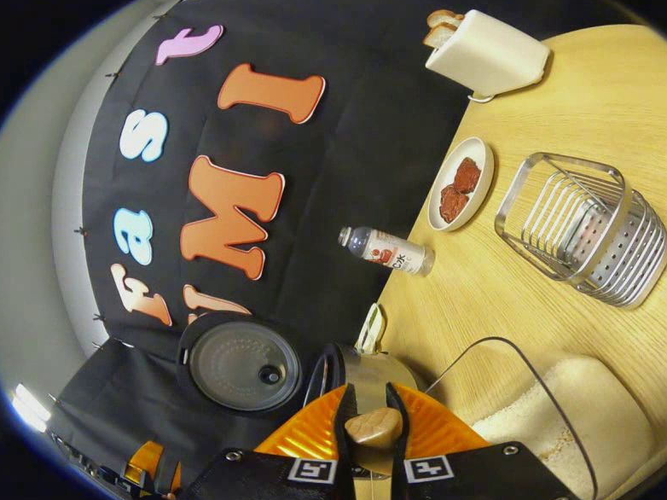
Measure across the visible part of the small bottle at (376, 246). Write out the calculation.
Actual span: about 19.5 cm
Endpoints: (339, 234), (431, 265)
Span in pixels = sqrt((431 - 339)^2 + (265 - 234)^2) = 97 px
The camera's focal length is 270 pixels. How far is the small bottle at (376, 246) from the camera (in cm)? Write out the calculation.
Distance from the camera = focal length * actual span / span in pixels = 270 * 19.5 / 97 = 54.3 cm
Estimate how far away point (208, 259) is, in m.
0.774
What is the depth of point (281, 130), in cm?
61.5
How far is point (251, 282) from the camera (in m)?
0.822
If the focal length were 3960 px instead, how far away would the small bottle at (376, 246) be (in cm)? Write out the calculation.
Distance from the camera = focal length * actual span / span in pixels = 3960 * 19.5 / 97 = 796.1 cm
